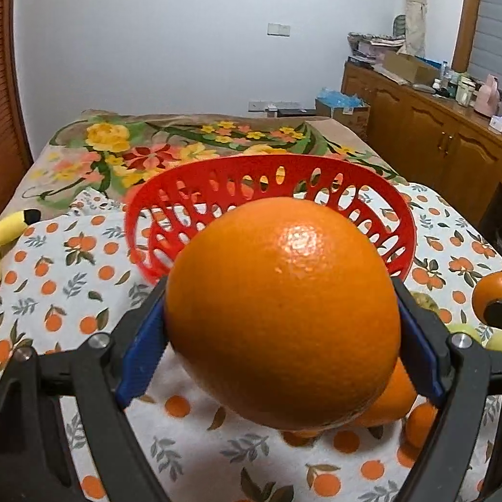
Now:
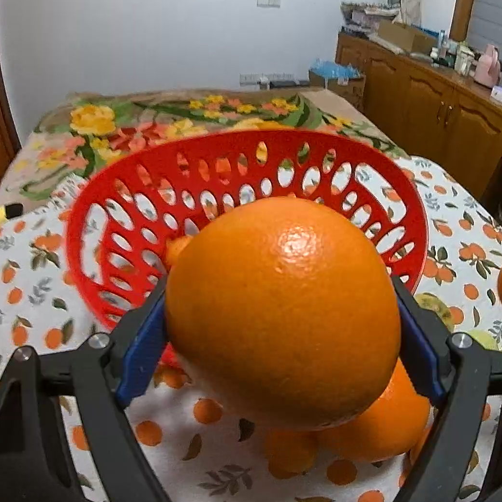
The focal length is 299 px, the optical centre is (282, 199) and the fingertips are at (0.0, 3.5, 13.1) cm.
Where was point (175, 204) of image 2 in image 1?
[205, 214]
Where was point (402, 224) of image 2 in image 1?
[396, 234]
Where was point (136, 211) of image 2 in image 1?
[174, 216]
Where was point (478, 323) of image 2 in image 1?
[465, 323]
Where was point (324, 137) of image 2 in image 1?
[330, 162]
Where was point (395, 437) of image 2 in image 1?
[390, 401]
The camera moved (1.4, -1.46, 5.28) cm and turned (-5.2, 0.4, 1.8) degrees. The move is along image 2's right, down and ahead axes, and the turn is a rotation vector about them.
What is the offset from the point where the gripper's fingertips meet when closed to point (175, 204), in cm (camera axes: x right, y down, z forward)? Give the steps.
In image 1: (205, 214)
Lens distortion: too large to triangulate
Estimated depth ≈ 26.6 cm
Right of the camera ≈ -10.0 cm
Down from the camera ≈ 0.4 cm
From the fingertips = (right, down, depth) - fingertips = (-10.0, 0.4, 26.6) - (0.0, 3.5, 13.1) = (-10.0, -3.1, 13.5) cm
If I closed now, would that point be between the fingertips? no
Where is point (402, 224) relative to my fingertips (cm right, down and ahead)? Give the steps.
In image 1: (396, 234)
Lens distortion: small
Corrected for the turn = (396, 234) rotated by (5.2, -0.4, -1.8) degrees = (394, 203)
Shift in y = 203 - 224 = -21 px
Pixels from centre = 203 - 199 = 4 px
Depth = (focal length × move down - pixels from centre × move ahead) / shift = (299 × (-1.46) - 4 × 5.28) / (-21) = (-436.54 - 21.12) / (-21) = -457.66 / (-21) = 21.8 cm
Right of the camera ≈ 9.3 cm
Down from the camera ≈ 1.9 cm
From the fingertips = (right, down, depth) - fingertips = (9.3, 1.9, 21.8) - (0.0, 3.5, 13.1) = (9.3, -1.6, 8.7) cm
If I closed now, would that point be between the fingertips? no
